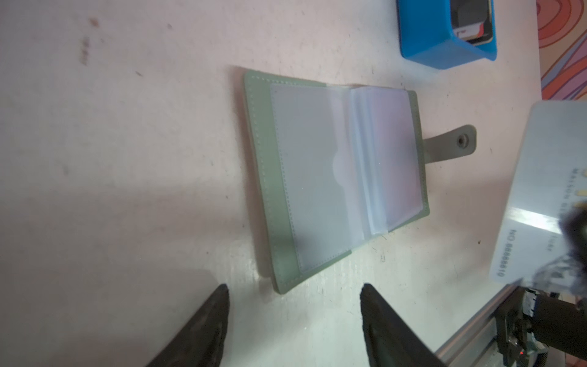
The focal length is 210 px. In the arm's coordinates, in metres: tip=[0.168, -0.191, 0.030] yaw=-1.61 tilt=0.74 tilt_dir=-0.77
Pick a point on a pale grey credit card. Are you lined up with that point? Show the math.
Pale grey credit card: pixel (533, 261)
Where the gripper would land, going straight down: (281, 289)
Error right in the picture ≈ 0.111 m
Error up in the picture ≈ 0.011 m
Picture right, in the arm's axes = (cos(yaw), sin(yaw)) = (cos(-1.61), sin(-1.61)) = (-0.039, -0.999)
Picture up, in the arm's axes = (-sin(yaw), cos(yaw)) = (0.999, -0.039)
Move = error right · picture right + error up · picture up = 0.111 · (-0.039, -0.999) + 0.011 · (0.999, -0.039) = (0.007, -0.111) m
Target = tip + move = (0.168, -0.191) + (0.007, -0.111) = (0.175, -0.302) m
Length of the move = √(0.007² + (-0.111)²) = 0.111 m
Lined up (within 0.02 m)? 0.111 ≥ 0.02, so no
